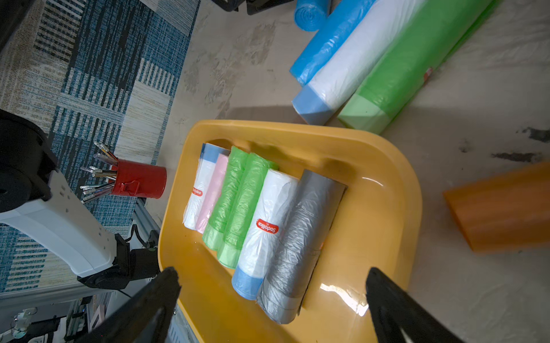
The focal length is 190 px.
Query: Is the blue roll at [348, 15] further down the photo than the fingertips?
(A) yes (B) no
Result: B
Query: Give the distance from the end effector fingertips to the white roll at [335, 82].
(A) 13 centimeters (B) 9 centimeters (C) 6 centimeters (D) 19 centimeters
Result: D
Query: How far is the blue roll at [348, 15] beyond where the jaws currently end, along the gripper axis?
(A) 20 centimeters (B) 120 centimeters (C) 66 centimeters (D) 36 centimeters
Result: A
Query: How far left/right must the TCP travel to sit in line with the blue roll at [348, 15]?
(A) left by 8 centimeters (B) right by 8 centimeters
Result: B
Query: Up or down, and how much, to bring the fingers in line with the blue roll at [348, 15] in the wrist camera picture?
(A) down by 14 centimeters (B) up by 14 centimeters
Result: B
